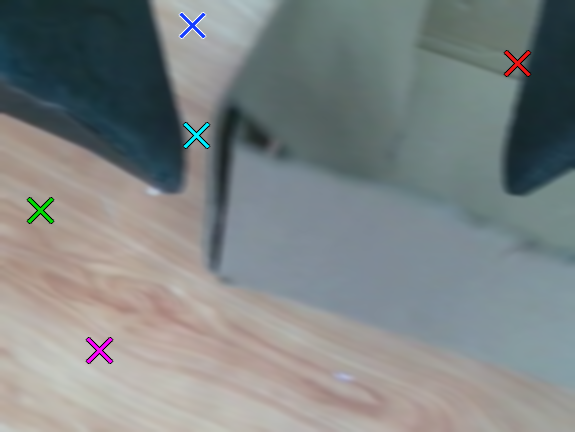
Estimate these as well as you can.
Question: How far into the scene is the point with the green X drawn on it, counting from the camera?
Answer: Roughly 0.330m.

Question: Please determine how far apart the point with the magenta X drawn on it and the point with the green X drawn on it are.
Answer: Roughly 0.086m.

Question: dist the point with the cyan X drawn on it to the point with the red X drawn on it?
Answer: Roughly 0.174m.

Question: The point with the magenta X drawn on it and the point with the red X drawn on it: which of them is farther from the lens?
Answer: The point with the magenta X drawn on it.

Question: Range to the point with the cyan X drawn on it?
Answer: Roughly 0.318m.

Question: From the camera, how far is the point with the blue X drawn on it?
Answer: Roughly 0.311m.

